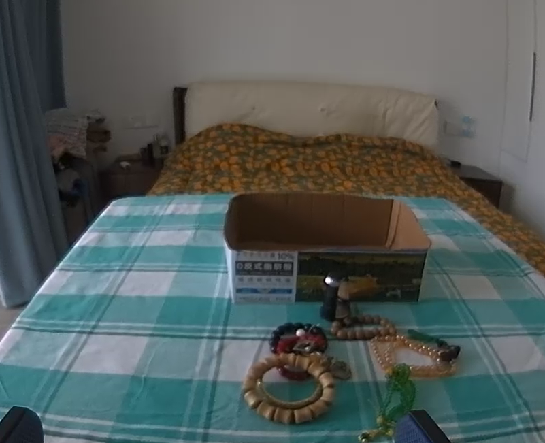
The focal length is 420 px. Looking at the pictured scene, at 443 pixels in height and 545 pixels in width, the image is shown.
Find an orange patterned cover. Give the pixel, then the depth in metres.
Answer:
[357, 162], 2.456 metres

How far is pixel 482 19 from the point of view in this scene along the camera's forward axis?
259.8cm

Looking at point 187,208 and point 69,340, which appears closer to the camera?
point 69,340

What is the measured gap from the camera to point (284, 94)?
2599 mm

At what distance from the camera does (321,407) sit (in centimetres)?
37.9

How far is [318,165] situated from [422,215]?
147.5cm

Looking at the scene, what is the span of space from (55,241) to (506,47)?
132.79 inches

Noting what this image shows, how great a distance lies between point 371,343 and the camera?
0.50m

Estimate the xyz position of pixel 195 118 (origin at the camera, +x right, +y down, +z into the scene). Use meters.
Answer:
(-0.478, -0.678, 2.637)

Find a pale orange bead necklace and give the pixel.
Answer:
(415, 356)

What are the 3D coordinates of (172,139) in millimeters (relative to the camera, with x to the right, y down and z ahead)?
(-669, -579, 2805)

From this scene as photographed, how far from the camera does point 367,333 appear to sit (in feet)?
1.66

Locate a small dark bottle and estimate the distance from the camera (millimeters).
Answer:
(331, 300), 522 millimeters

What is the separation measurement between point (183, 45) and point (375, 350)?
8.534 ft

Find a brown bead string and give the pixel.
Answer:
(364, 327)

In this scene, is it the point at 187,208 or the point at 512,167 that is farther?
the point at 512,167

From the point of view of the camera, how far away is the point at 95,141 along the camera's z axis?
2557mm

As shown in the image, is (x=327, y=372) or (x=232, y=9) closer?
(x=327, y=372)

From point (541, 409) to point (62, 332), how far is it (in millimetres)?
607

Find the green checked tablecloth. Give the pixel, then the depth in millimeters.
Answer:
[153, 387], 408 millimeters

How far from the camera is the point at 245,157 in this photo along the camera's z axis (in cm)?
238.7

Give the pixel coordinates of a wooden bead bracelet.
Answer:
[290,397]

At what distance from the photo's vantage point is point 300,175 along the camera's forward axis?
232.6 cm
